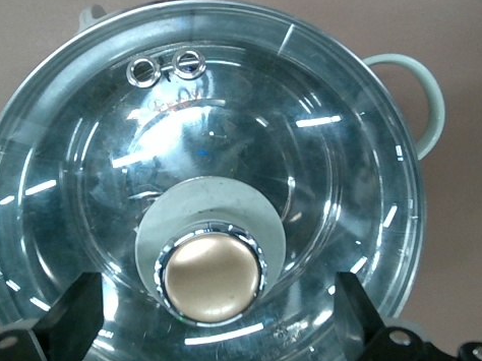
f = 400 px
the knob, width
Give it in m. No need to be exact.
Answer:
0.04 m
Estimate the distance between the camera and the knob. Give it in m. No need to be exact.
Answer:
0.16 m
